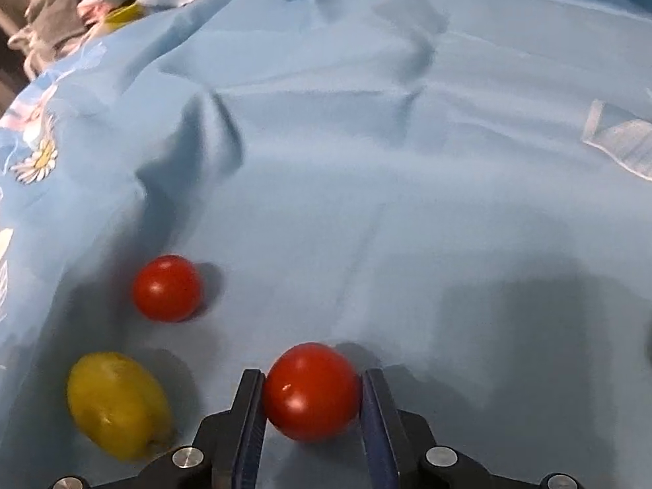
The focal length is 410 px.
<question>Judging by the image, how wide do you think the red tomato at column 309, row 388 is (cm)?</question>
<answer>About 2.7 centimetres across.</answer>
<question>Next, the distance between the red tomato at column 309, row 388 and the blue flowered cloth at column 427, row 143. Report lengths in cm.</question>
<answer>It comes to 12.4 centimetres.</answer>
<question>Do you think the blue flowered cloth at column 427, row 143 or the yellow-green fruit at column 118, row 406 is closer to the camera?</question>
<answer>Looks like the yellow-green fruit.</answer>
